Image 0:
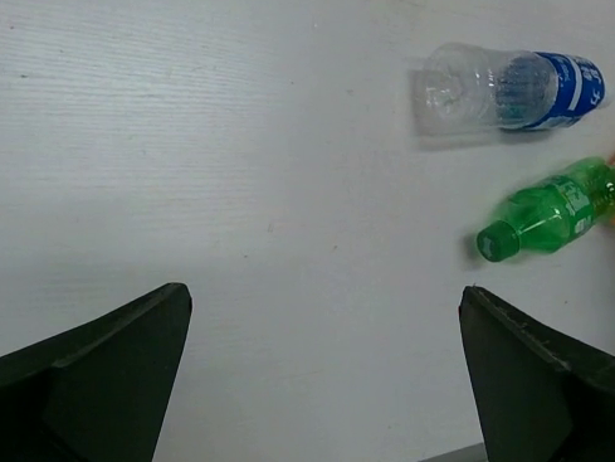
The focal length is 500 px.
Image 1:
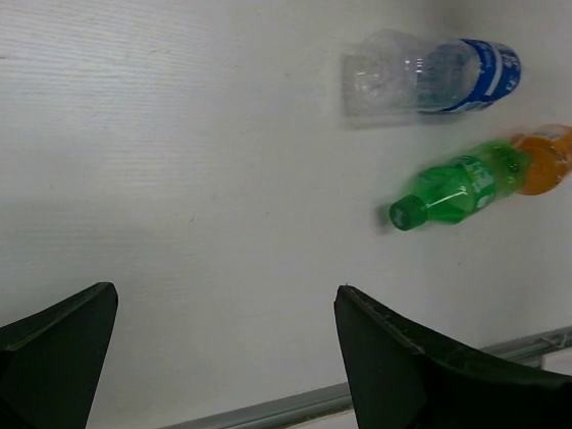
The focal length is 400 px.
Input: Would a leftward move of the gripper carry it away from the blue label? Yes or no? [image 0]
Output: Yes
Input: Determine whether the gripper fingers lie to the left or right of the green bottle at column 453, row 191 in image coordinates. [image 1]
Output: Left
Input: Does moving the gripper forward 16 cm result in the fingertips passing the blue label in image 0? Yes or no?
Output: No
